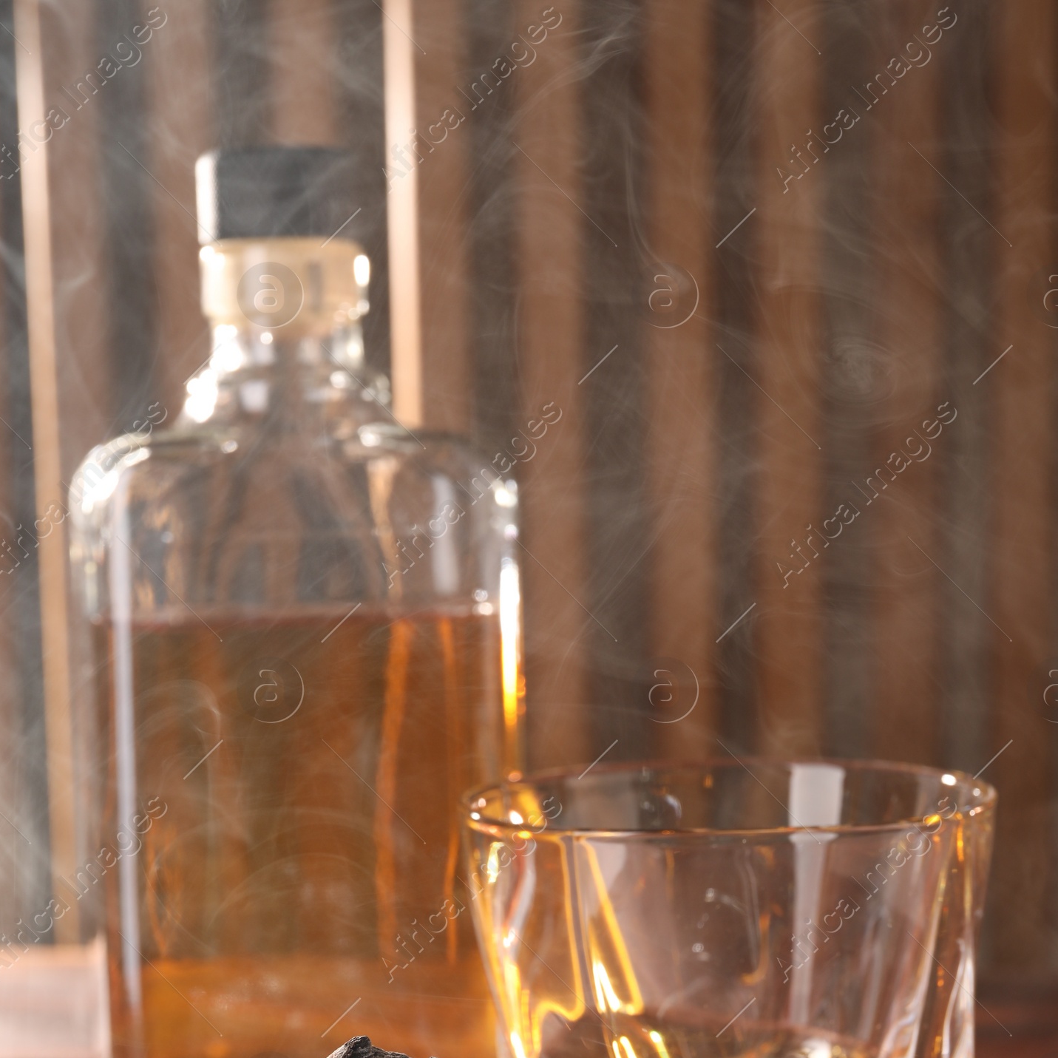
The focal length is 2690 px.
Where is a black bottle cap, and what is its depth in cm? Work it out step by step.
Location: (274, 192)
Edge pixels: (198, 199), (355, 185)
Size in the image = √((355 − 198)² + (199 − 185)²) = 158 px
Real size ≈ 3.2 cm
Distance from the camera = focal length × real size ÷ size in the image = 2690 × 3.2 ÷ 158 = 54.5 cm
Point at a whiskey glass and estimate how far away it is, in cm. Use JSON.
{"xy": [742, 999], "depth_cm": 48.1}
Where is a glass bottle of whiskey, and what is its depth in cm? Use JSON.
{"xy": [293, 698], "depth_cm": 56.2}
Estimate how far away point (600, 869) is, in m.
0.478
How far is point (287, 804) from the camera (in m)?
0.563
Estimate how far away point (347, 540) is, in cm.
56.3
